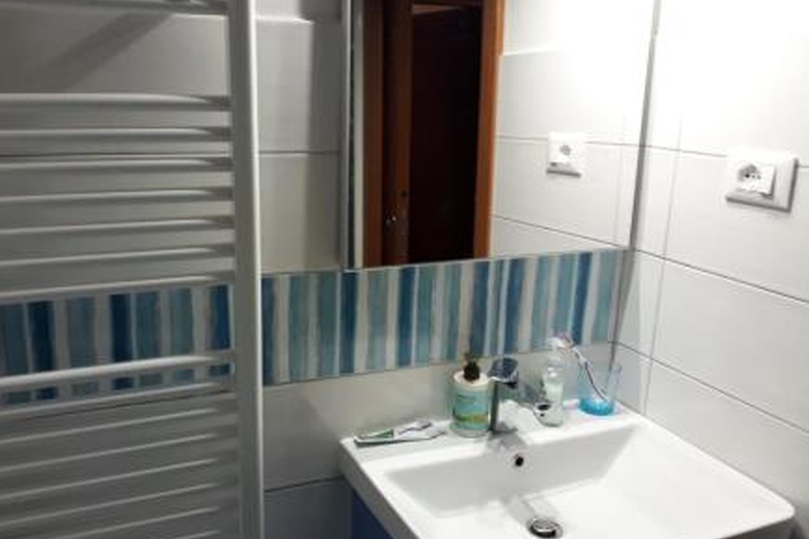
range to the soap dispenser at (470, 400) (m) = 1.94
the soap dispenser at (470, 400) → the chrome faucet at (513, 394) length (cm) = 14
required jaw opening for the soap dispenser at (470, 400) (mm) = 69
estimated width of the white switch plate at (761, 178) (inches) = 4
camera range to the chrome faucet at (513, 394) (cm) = 203
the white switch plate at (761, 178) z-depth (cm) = 176
